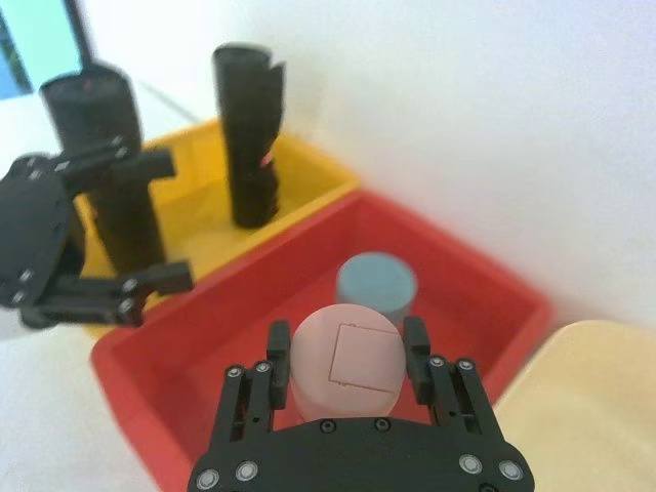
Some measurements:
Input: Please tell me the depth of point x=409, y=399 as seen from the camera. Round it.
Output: 27 cm.
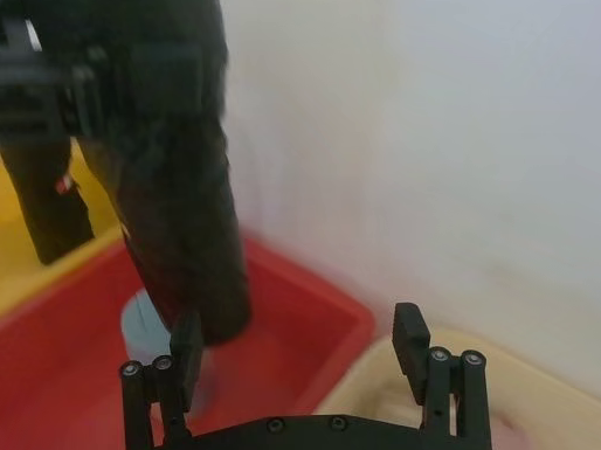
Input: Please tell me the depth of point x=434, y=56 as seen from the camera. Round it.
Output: 22 cm.
